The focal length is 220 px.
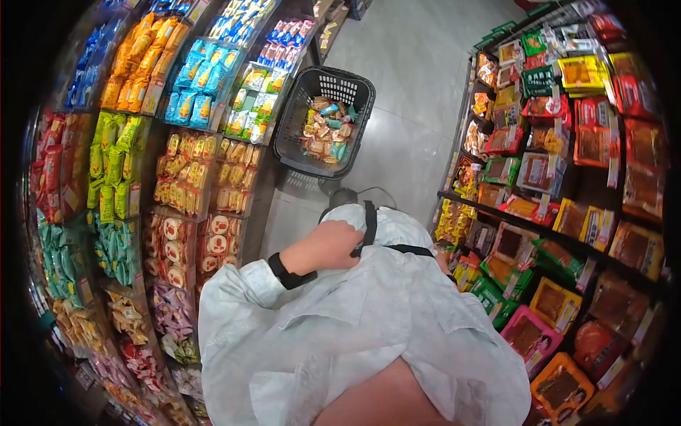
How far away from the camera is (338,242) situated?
15.92 inches

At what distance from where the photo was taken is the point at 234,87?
614 millimetres

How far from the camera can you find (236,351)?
221mm

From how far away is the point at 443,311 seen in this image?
0.902 ft

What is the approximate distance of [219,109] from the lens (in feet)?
1.800

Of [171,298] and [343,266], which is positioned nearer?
[343,266]

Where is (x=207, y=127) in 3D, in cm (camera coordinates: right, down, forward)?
(-42.6, -27.5, 52.3)

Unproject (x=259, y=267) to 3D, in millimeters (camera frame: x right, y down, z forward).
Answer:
(-157, 88, 359)

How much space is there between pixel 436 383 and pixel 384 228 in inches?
15.43

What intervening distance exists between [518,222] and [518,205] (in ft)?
0.379

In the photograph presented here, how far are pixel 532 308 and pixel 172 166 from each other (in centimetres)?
146.2

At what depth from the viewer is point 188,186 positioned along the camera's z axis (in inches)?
23.03

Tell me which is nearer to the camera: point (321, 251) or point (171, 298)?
point (321, 251)

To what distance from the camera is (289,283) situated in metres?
0.370

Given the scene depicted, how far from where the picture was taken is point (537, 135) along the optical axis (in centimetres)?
68.8

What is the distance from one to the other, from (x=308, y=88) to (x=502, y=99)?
45.91 inches

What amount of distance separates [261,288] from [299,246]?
0.331ft

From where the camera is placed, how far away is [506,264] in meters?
0.809

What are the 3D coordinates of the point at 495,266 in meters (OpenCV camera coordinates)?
(0.717, 0.235, 0.864)

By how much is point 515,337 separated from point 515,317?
89mm
